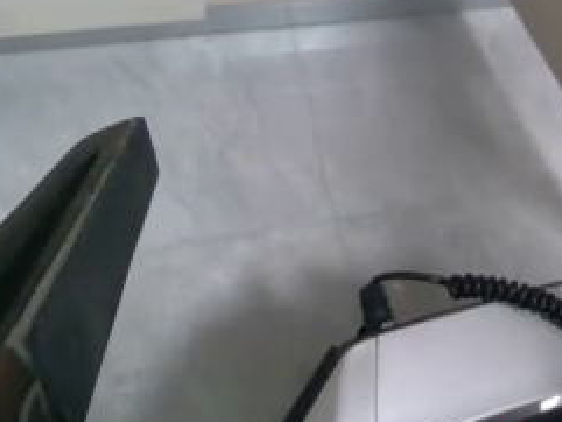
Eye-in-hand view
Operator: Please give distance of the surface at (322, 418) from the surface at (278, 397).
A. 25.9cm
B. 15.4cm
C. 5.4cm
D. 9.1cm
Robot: A.
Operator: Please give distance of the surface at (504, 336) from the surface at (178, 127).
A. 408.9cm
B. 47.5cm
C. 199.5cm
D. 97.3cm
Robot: B.
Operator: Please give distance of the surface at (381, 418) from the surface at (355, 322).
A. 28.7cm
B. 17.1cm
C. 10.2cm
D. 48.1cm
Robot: A.
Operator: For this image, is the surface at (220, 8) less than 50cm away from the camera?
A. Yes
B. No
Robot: B.
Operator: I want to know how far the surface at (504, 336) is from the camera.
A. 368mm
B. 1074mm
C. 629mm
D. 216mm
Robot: C.
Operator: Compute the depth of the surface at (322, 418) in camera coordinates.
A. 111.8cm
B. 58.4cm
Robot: B.
